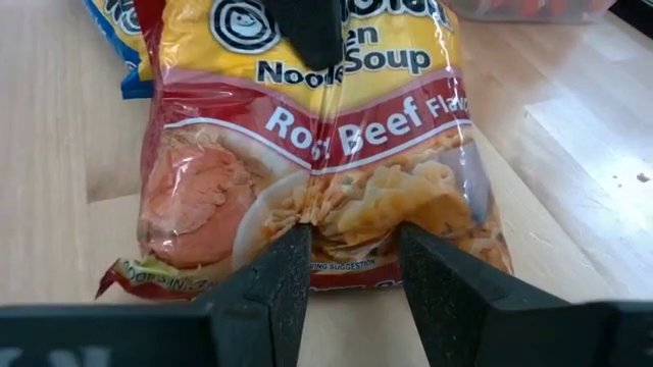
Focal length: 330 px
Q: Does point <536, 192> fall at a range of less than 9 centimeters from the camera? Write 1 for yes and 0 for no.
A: 0
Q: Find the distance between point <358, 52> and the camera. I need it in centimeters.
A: 10.3 centimeters
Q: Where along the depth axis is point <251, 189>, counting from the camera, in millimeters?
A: 94 millimeters
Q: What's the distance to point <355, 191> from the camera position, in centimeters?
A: 9.8 centimeters
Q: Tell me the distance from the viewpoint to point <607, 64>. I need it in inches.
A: 10.3 inches
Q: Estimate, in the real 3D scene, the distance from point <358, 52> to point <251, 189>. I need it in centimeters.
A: 5.3 centimeters
